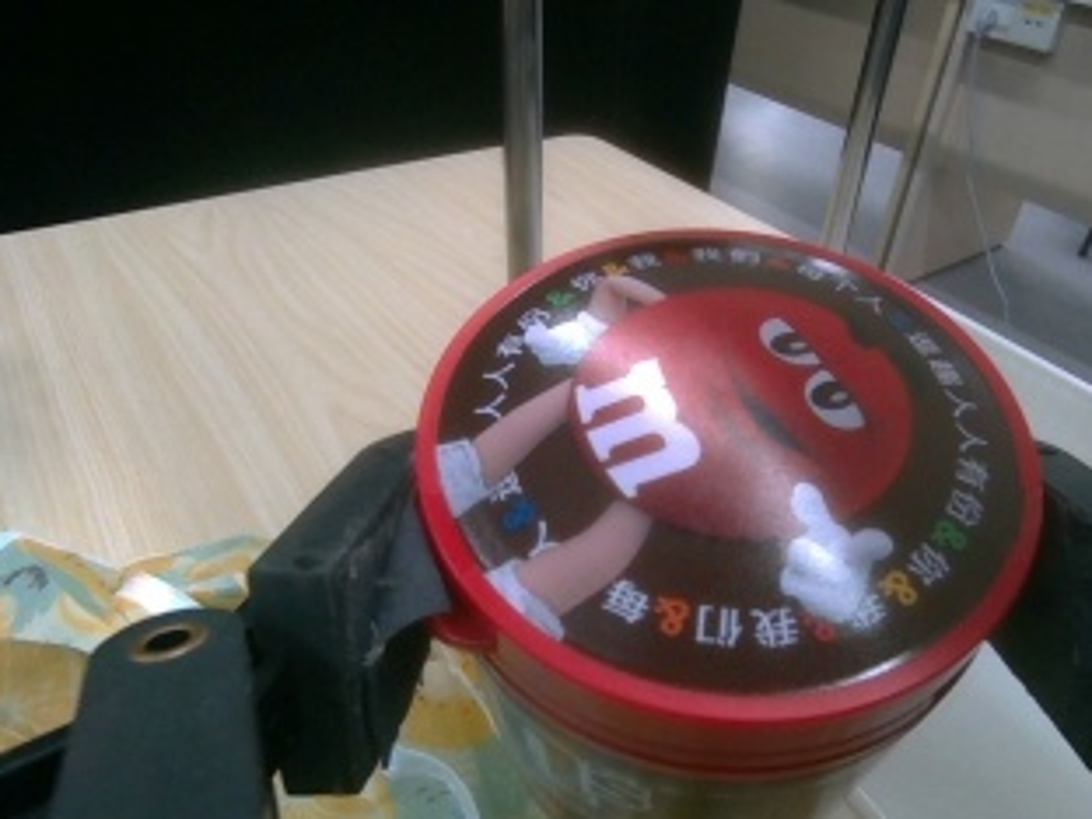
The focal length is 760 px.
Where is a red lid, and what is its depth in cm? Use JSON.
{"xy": [729, 460], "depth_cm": 7.9}
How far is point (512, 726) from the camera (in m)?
0.085
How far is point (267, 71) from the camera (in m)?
0.843
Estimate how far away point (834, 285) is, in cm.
9.7
